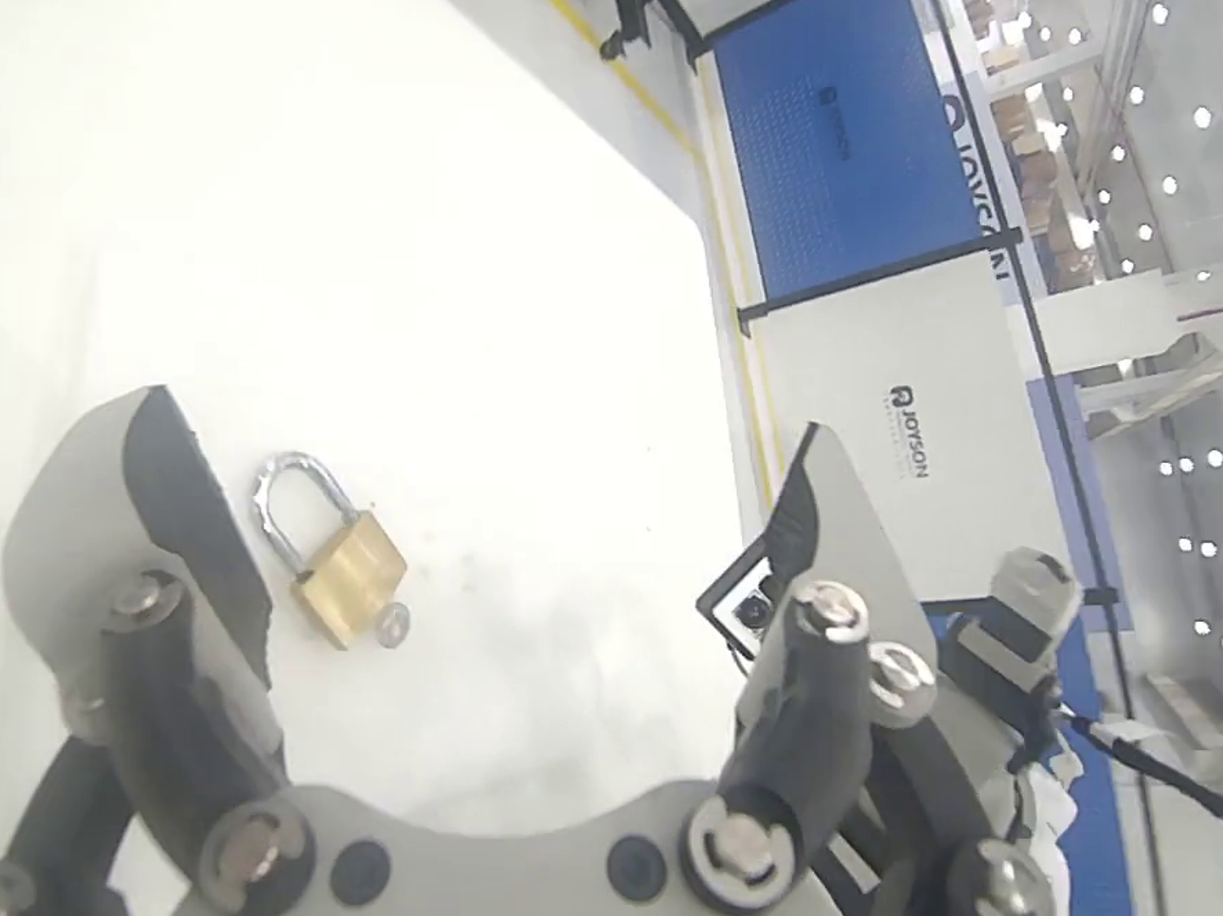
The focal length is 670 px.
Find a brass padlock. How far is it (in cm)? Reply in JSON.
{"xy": [348, 583], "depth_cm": 26.7}
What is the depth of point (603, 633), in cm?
42.6
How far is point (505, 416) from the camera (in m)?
0.376
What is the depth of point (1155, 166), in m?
3.854
